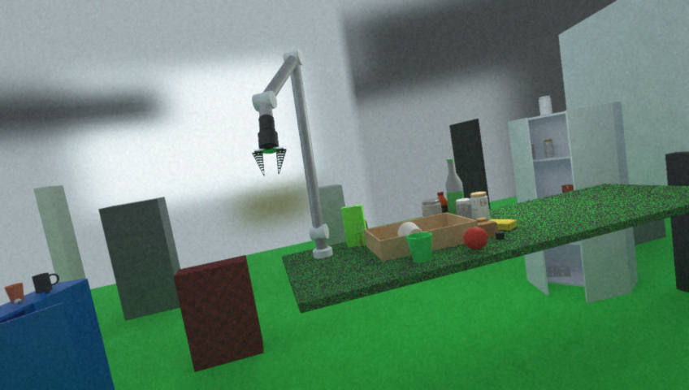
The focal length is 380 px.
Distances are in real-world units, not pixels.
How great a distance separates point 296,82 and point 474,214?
37.76 inches

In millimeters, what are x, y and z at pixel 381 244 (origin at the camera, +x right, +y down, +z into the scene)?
(133, 179, 1355)

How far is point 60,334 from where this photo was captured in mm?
1592

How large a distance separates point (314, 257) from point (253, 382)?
47.36 inches

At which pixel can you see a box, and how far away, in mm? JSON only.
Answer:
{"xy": [354, 225], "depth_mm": 1634}

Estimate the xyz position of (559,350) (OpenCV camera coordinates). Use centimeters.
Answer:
(117.2, 84.9, 206.1)

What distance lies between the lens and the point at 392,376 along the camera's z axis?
208.4cm

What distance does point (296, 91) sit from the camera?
1534mm

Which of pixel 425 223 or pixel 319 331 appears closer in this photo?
pixel 425 223

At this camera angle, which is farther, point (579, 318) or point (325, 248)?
point (579, 318)

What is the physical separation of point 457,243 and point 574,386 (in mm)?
1040

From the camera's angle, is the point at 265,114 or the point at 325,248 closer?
the point at 265,114

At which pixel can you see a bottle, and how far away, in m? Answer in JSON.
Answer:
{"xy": [452, 188], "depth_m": 1.715}

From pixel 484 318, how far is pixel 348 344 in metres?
0.937

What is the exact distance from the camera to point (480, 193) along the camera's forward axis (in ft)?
5.448

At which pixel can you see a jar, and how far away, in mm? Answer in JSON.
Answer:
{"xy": [479, 205], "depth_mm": 1663}

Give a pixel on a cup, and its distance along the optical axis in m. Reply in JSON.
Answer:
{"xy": [420, 246], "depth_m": 1.255}

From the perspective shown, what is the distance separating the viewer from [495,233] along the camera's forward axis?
1.432 metres

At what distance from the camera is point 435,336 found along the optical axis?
242.9 centimetres

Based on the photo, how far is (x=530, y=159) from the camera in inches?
103.83

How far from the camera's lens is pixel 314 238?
5.068ft
